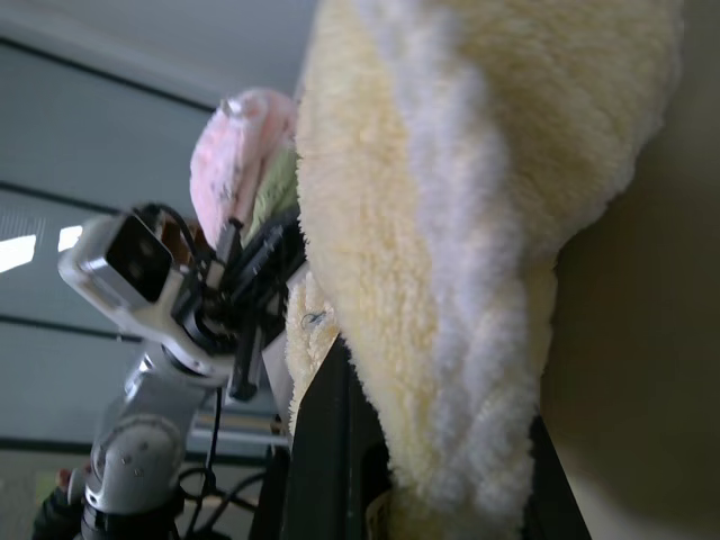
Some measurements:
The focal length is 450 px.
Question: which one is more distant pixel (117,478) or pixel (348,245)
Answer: pixel (117,478)

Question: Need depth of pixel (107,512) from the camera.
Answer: 0.277 m

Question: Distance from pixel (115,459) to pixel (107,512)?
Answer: 0.038 m

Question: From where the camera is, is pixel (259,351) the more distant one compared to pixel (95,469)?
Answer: no

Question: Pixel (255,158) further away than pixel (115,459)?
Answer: yes

